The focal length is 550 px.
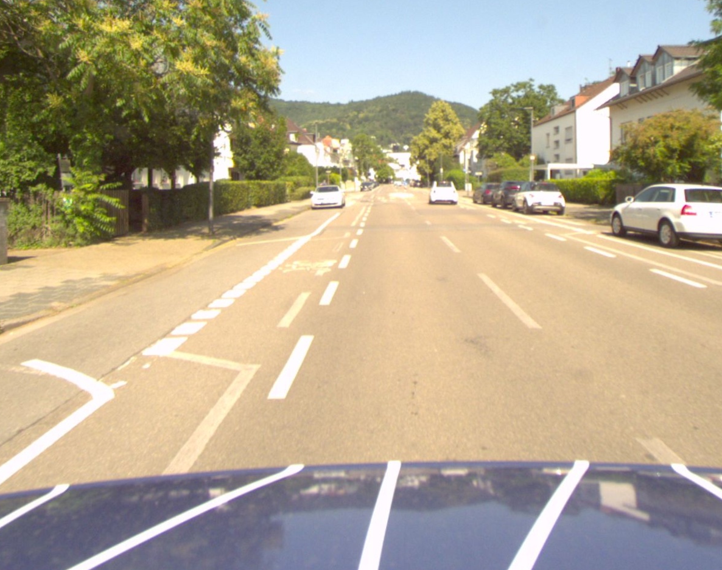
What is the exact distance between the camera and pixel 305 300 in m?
8.02

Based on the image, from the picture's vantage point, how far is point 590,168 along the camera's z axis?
1519 inches

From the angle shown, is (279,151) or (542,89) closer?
(279,151)

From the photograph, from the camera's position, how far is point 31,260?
41.0 ft

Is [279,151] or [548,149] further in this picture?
[548,149]

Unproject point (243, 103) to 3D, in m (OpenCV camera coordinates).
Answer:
(-2.98, -4.62, 13.66)

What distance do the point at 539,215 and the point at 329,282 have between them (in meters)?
18.7

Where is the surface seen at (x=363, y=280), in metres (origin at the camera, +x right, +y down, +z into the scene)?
(0.06, -0.11, 9.34)

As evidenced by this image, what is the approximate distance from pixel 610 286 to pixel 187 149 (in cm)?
1308

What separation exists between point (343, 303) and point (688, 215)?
26.2 ft

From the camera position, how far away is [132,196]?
19.1m

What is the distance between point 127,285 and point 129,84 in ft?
14.8

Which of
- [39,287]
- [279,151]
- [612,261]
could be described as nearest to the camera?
[39,287]

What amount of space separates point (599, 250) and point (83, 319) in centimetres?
1020

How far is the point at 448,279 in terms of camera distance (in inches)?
365

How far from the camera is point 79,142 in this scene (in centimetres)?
1579

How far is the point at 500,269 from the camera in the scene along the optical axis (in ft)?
33.0

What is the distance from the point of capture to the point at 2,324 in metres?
7.48

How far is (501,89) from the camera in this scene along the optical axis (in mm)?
73934

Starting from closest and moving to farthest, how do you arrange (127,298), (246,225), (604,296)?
1. (604,296)
2. (127,298)
3. (246,225)

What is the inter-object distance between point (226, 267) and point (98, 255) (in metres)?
3.72

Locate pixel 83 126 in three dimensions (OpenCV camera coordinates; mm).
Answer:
(-6863, -3949, 13704)
